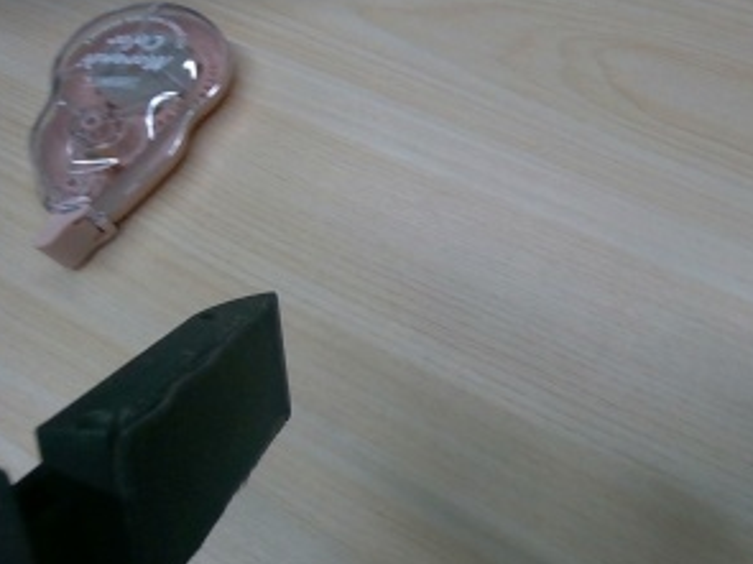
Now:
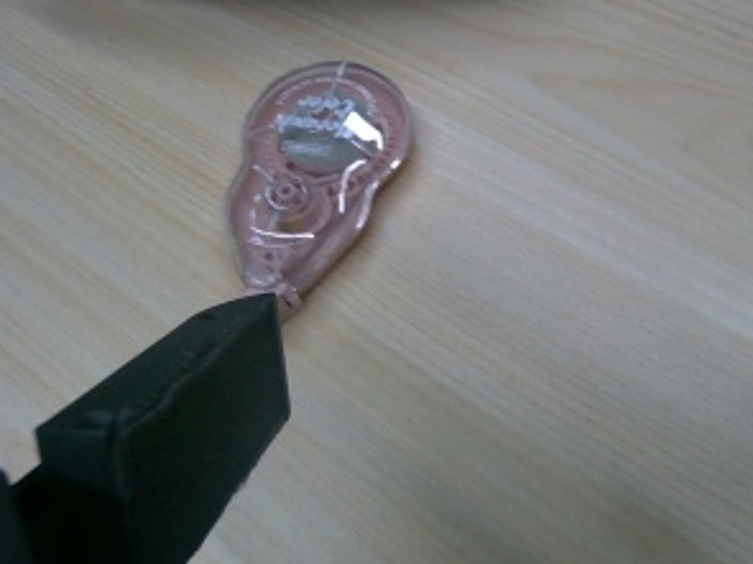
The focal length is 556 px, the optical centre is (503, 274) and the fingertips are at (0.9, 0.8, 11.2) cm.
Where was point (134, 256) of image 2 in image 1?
out of view
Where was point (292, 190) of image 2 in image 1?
[98, 121]
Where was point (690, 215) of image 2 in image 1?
[500, 118]
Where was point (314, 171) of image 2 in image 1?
[123, 103]
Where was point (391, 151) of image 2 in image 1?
[206, 80]
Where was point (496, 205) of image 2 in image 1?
[315, 126]
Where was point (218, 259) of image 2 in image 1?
[28, 195]
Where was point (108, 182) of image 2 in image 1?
out of view
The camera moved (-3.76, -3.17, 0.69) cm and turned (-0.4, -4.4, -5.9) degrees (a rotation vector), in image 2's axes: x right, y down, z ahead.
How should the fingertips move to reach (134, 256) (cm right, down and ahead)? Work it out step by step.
Same point in image 1: out of view, so can't triangulate
Estimated depth ~ 16.0 cm
Right of the camera = (x - centre x) * depth / focal length = (134 - 503) * 16.0 / 556 = -10.6 cm
Down from the camera = (y - centre y) * depth / focal length = (256 - 274) * 16.0 / 556 = -0.5 cm
From the fingertips = (right, down, depth) - fingertips = (-10.6, -0.5, 16.0) - (0.9, 0.8, 11.2) = (-11.5, -1.3, 4.8) cm
Between the fingers? no
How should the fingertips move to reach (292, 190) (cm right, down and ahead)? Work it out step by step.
Same point in image 1: (98, 121)
Lens distortion: small
Corrected for the turn = (98, 121) rotated by (0.4, 4.4, 5.9) degrees = (176, 88)
Shift in x = 176 - 292 = -116 px
Pixels from centre = 176 - 503 = -327 px
Depth = (focal length * move right - pixels from centre * move ahead) / shift = (556 * (-3.76) - (-327) * 0.69) / (-116) = (-2090.56 - (-225.63)) / (-116) = -1864.93 / (-116) = 16.1 cm
Right of the camera = (x - centre x) * depth / focal length = (292 - 503) * 16.1 / 556 = -6.1 cm
Down from the camera = (y - centre y) * depth / focal length = (190 - 274) * 16.1 / 556 = -2.4 cm
From the fingertips = (right, down, depth) - fingertips = (-6.1, -2.4, 16.1) - (0.9, 0.8, 11.2) = (-7.0, -3.2, 4.9) cm
Between the fingers? no
